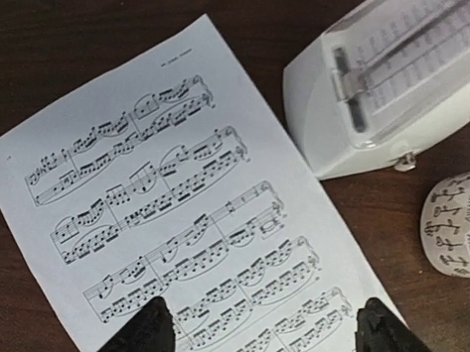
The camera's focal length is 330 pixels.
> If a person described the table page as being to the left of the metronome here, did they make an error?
no
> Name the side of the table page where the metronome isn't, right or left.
left
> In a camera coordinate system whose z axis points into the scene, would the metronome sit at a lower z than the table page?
yes
